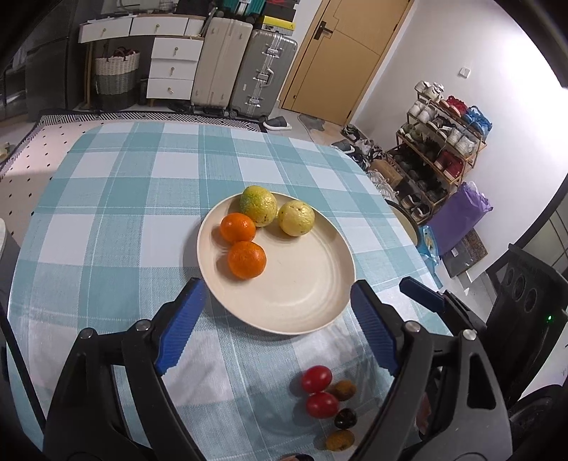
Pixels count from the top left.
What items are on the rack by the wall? Shoes
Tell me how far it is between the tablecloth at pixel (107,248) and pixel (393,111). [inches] 111.1 in
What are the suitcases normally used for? They are used for carrying clothes and belongings when travelling.
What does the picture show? A gripper is over a table with a checked cloth, a round plate of fruit and some smaller fruit-like items, in a room with suitcases, drawers and a shoe rack.
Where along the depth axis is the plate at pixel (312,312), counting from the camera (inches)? 10.3 in
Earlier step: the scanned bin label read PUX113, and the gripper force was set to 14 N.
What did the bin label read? The bin label read PUX113.
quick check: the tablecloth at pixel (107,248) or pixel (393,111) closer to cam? the tablecloth at pixel (107,248)
